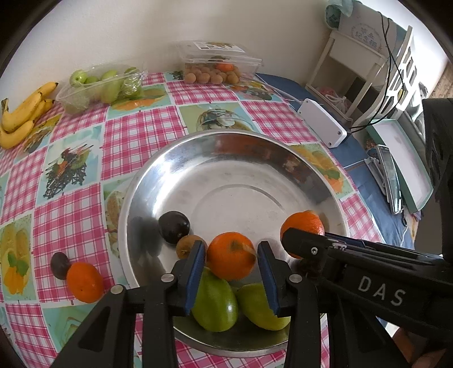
Relative to the camera, what is the 3D location of the tangerine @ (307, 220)? Give three values in centimeters along the axes x right, y up, z backward. Answer: 6.4, -1.7, -13.1
